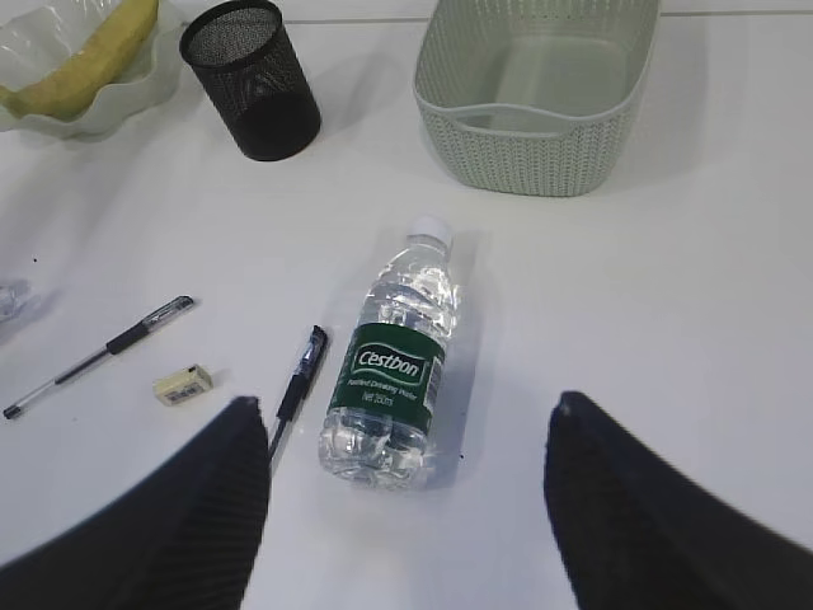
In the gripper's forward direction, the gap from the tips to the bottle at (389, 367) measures 199 mm.
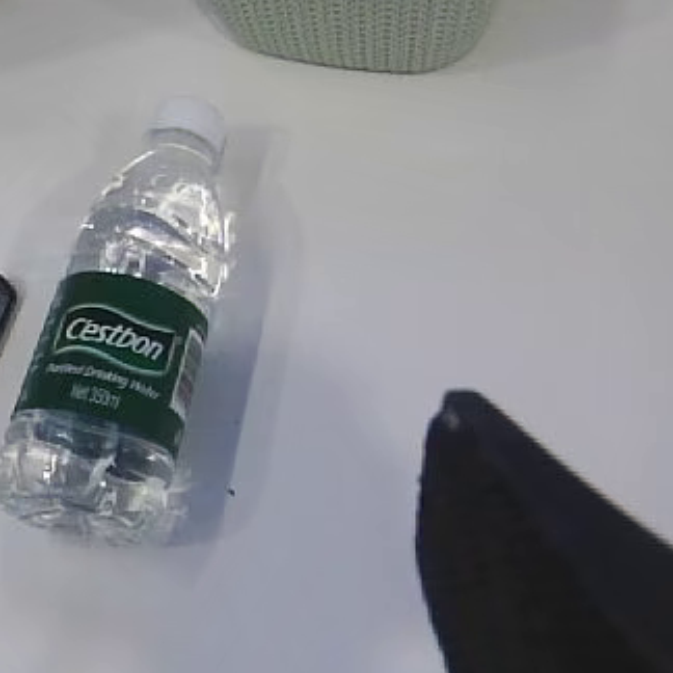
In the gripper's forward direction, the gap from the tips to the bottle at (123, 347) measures 199 mm.
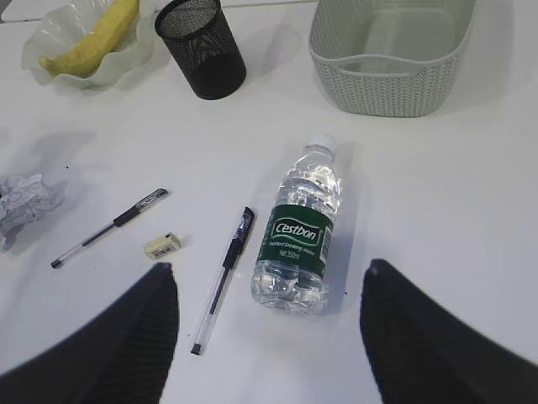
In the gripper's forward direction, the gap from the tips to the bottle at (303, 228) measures 204 mm.
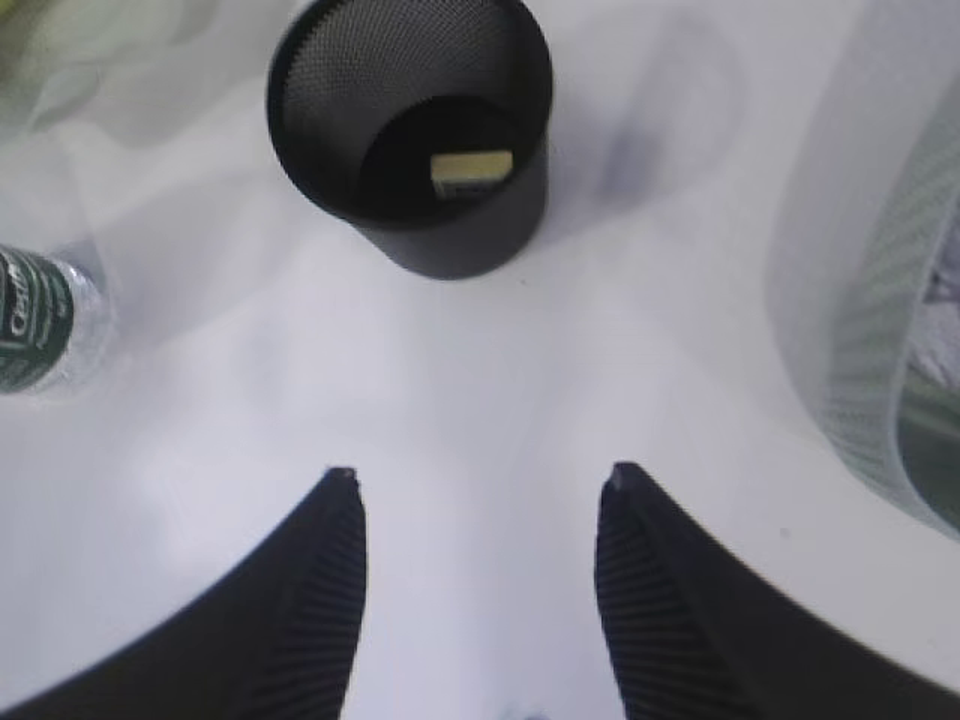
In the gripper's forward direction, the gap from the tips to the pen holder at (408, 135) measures 213 mm.
